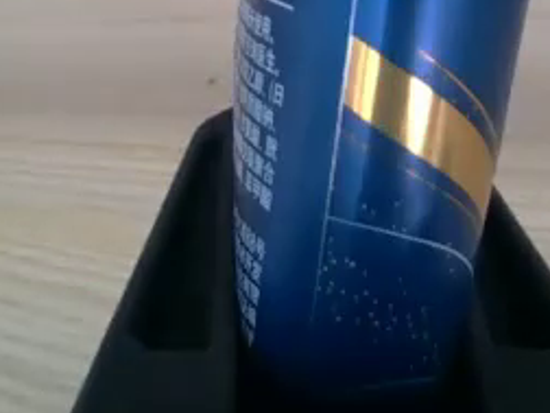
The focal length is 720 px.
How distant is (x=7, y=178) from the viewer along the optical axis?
0.917ft

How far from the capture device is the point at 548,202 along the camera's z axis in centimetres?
21.9

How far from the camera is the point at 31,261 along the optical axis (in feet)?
0.777

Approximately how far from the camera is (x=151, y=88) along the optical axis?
315 mm

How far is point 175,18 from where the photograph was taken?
1.193ft

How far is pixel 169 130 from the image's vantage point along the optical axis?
287 mm

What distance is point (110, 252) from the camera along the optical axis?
0.234 metres

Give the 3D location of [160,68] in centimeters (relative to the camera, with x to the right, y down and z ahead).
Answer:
(-5.4, -6.5, 32.8)

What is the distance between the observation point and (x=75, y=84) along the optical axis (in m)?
0.330

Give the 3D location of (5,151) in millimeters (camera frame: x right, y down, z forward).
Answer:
(-113, -23, 295)

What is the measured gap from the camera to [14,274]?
23.3 cm
